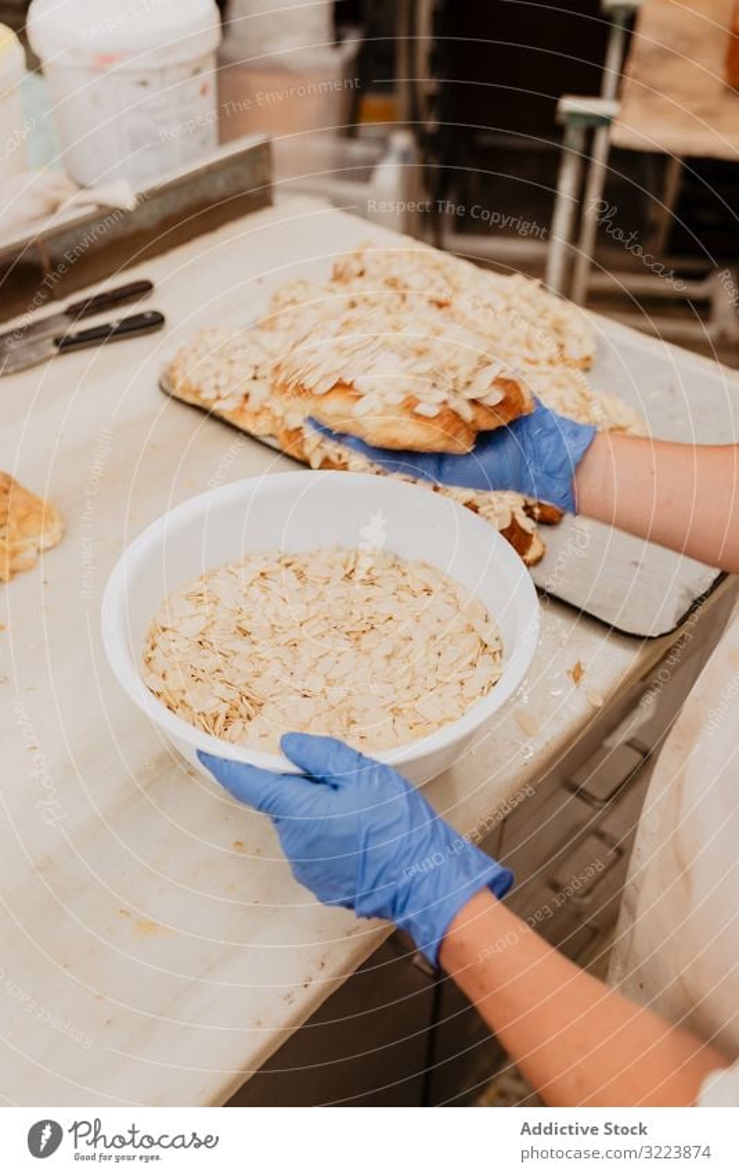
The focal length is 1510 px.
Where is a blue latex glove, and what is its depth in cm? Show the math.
Pixel: (364, 838)
Opposite edges: (198, 752), (500, 896)
Size in the image = sqrt((500 - 198)^2 + (896 - 752)^2) = 335 px
True size: about 19.9 cm
Depth = focal length * true size / size in the image = 1510 * 19.9 / 335 = 89.7 cm
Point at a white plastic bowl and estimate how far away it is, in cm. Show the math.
Pixel: (314, 529)
Opposite edges: (111, 579), (534, 591)
Size in the image = sqrt((534 - 111)^2 + (591 - 579)^2) = 423 px
True size: about 29.1 cm
Depth = focal length * true size / size in the image = 1510 * 29.1 / 423 = 103.9 cm
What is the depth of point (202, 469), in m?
1.24
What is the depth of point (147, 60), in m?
1.49
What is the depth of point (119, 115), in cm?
152.6
